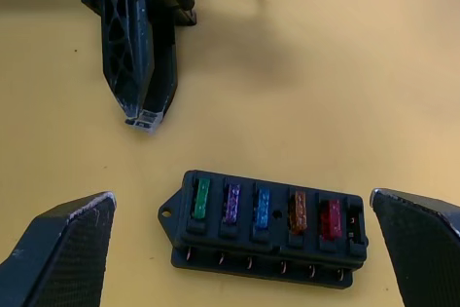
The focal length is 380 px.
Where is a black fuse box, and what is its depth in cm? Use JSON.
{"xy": [236, 225], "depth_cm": 16.6}
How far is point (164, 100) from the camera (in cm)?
20.9
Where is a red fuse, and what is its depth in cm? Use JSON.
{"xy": [298, 210], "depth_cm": 17.2}
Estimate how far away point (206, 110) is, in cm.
21.9
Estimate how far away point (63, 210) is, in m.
0.08
